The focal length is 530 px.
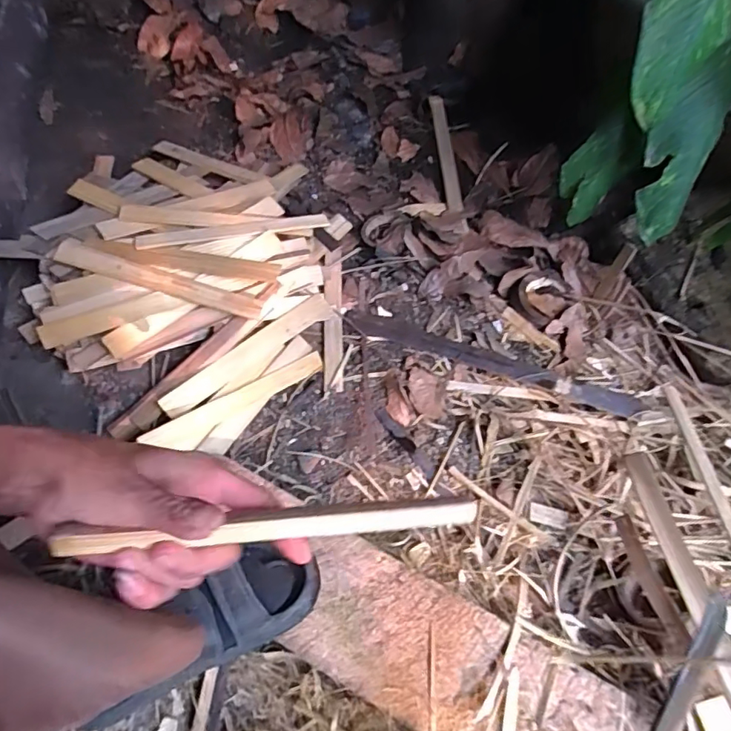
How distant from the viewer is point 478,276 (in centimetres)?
76.0

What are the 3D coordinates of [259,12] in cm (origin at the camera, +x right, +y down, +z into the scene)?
(-20.6, -68.8, 104.2)

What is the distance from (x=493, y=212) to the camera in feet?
2.635

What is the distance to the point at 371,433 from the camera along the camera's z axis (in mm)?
628

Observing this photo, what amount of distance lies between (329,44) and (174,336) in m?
0.718

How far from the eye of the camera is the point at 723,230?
0.624m

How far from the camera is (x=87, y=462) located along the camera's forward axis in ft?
0.950

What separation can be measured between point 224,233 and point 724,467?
2.145 feet

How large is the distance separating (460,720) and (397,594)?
0.375 feet

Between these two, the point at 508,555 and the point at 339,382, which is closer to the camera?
the point at 508,555

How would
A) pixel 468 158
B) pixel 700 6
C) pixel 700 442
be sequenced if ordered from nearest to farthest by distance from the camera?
pixel 700 6 < pixel 700 442 < pixel 468 158

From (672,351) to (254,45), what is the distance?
3.035ft

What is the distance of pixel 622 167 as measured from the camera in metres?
0.635

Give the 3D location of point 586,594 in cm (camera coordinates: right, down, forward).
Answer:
(23.0, 23.8, 55.7)

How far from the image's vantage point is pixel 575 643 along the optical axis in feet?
1.715

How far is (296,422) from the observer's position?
63.3 cm

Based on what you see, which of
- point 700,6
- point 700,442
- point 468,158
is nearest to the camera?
point 700,6

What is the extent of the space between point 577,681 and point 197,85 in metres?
1.026

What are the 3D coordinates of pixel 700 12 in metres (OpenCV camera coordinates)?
(0.302, -0.319, 0.482)

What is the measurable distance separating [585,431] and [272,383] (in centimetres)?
38.0

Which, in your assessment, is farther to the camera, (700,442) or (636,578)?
(700,442)

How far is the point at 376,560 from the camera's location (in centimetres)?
52.9
